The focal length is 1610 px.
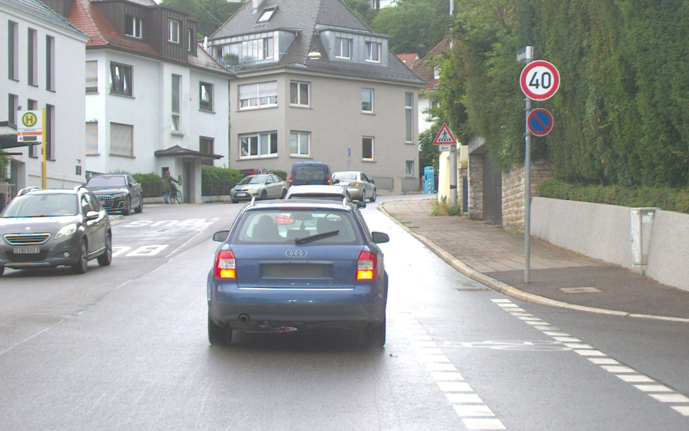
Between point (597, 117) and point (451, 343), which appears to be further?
point (597, 117)

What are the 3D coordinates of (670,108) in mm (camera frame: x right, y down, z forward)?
(5111, -1666, 25281)

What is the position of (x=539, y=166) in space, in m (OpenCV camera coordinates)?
(4.65, -1.16, 38.36)

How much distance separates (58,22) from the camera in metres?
66.6

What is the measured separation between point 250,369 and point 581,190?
21547mm

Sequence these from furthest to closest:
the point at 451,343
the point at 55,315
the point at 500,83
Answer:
the point at 500,83
the point at 55,315
the point at 451,343

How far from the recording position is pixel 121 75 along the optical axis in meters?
79.3

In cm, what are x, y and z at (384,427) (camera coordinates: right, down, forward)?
(26, 139, 1064)

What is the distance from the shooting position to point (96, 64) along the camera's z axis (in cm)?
7156

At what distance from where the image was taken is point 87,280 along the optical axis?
2658cm

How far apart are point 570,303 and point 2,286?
30.4ft

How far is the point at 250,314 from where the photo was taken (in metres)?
14.4

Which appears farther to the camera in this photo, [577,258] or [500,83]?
[500,83]

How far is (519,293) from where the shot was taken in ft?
77.5

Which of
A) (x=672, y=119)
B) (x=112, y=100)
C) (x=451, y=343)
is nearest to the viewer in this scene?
(x=451, y=343)

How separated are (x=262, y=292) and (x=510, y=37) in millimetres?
28958

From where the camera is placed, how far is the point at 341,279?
14.4m

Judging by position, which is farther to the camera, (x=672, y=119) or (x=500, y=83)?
(x=500, y=83)

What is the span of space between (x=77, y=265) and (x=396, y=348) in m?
14.4

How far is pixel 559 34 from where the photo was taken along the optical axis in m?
34.2

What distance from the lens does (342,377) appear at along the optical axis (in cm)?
1359

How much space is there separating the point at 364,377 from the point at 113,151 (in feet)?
219

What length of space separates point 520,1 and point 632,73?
604 inches
